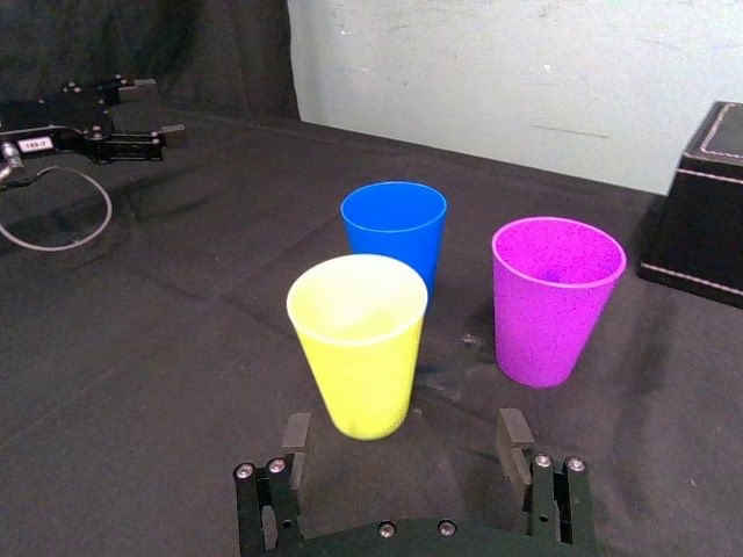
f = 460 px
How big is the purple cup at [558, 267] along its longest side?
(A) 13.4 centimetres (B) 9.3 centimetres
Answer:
(B)
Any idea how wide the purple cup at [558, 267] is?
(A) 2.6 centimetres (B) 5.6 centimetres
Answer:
(B)
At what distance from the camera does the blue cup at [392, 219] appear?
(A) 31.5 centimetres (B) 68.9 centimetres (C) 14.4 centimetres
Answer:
(A)
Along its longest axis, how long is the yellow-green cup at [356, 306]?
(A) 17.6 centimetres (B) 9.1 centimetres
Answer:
(B)
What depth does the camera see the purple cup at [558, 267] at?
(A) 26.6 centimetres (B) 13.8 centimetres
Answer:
(A)
